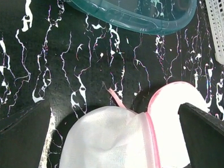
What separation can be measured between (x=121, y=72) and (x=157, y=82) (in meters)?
0.081

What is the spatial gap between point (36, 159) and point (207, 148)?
3.60 inches

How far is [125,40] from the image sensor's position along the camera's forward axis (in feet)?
1.273

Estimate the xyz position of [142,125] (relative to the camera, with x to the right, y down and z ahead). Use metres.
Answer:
(0.037, 0.050, 0.265)

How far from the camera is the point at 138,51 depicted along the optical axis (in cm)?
39.8

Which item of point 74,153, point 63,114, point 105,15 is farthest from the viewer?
point 63,114

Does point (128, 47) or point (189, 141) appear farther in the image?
point (128, 47)

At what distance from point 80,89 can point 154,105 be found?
12.6cm

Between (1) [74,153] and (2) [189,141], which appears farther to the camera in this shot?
(1) [74,153]

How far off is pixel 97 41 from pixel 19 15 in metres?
0.120

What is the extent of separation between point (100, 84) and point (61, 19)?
11.8 cm

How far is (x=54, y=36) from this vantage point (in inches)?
12.92

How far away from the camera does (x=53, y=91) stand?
31.9 cm

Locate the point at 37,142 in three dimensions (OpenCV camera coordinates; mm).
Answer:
(-42, 33, 127)

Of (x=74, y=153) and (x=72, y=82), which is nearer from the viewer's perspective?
(x=74, y=153)

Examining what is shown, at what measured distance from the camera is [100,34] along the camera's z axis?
365mm

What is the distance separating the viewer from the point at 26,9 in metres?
0.313

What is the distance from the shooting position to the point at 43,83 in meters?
0.314

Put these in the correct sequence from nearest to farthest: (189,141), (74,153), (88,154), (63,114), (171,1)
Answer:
(189,141), (88,154), (74,153), (63,114), (171,1)

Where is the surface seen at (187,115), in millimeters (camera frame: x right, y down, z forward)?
(46, 19, 133)

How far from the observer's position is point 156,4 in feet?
1.416

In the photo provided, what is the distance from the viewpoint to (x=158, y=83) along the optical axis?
0.413 meters
